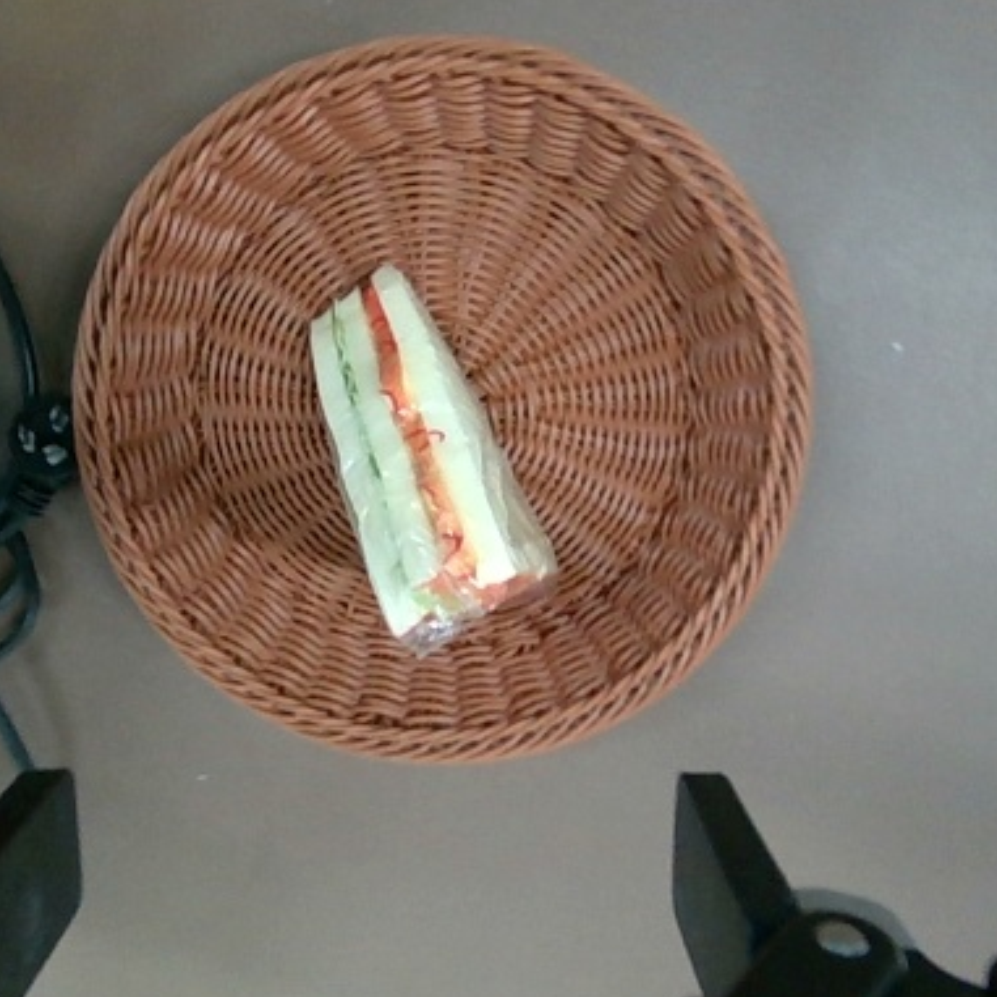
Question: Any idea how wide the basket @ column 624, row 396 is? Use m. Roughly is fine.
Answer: It measures about 0.29 meters.

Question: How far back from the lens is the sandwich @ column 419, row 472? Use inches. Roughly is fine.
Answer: Somewhere near 14 inches.

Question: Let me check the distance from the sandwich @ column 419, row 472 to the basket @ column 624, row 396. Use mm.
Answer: Approximately 117 millimeters.

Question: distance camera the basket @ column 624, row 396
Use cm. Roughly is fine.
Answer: 44 centimeters, roughly.

